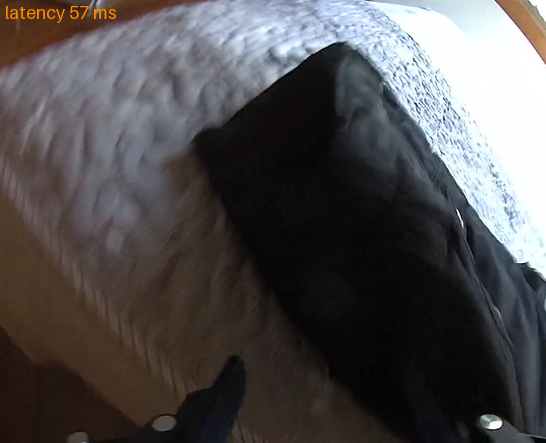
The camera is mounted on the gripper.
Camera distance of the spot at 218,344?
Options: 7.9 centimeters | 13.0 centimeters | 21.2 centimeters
13.0 centimeters
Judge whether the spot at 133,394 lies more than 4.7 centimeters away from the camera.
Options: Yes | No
Yes
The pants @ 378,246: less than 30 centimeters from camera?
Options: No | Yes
Yes
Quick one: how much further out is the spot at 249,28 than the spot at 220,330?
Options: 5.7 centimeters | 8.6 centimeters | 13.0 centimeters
13.0 centimeters
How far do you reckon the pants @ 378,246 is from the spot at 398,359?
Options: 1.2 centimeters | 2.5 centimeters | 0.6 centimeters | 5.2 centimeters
5.2 centimeters
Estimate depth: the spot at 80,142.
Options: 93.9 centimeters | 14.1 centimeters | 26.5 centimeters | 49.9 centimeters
14.1 centimeters
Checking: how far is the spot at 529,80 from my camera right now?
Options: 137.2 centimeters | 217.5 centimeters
137.2 centimeters
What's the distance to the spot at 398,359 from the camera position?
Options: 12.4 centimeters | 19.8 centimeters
12.4 centimeters
